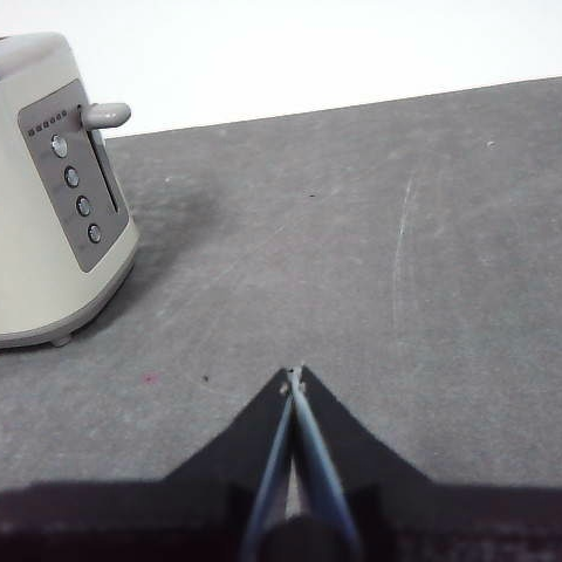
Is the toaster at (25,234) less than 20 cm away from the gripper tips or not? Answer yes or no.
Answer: no
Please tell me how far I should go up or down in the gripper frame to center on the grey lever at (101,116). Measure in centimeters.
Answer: 4.6 cm up
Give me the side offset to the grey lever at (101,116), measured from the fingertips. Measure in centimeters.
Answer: 12.8 cm left
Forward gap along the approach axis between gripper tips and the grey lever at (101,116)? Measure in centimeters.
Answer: 26.4 cm
